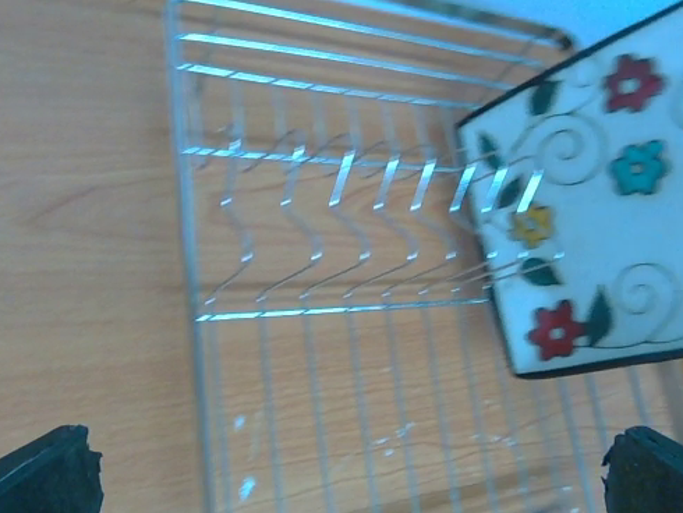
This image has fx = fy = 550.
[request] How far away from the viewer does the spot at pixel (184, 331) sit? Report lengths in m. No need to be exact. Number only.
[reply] 0.34
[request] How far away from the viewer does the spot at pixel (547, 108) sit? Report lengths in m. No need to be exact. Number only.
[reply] 0.40
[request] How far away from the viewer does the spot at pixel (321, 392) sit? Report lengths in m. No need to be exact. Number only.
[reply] 0.36
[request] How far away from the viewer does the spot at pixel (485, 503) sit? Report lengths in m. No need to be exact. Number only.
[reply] 0.39
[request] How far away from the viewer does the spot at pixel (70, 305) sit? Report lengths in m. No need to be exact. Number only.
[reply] 0.31
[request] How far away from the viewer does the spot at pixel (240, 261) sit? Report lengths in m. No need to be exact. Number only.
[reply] 0.37
